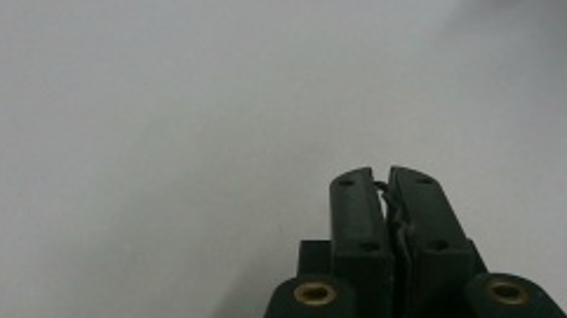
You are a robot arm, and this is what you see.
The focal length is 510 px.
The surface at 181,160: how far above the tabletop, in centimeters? 0.0 cm
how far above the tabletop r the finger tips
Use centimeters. 4.2 cm
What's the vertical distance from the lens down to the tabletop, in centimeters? 14.3 cm
